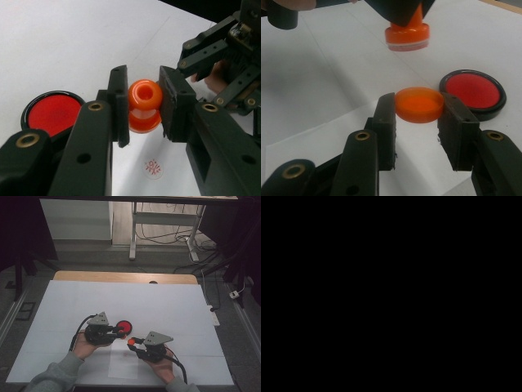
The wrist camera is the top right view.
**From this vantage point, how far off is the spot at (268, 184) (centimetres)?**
5.1 cm, roughly.

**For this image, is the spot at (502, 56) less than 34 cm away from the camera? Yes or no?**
Yes.

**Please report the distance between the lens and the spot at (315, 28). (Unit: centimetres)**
Around 33.2 cm.

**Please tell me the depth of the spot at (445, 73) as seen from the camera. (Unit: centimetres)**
Approximately 22.5 cm.

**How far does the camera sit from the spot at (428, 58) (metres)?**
That's 0.251 m.

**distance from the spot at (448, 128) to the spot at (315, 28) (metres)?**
Best guess: 0.333 m.

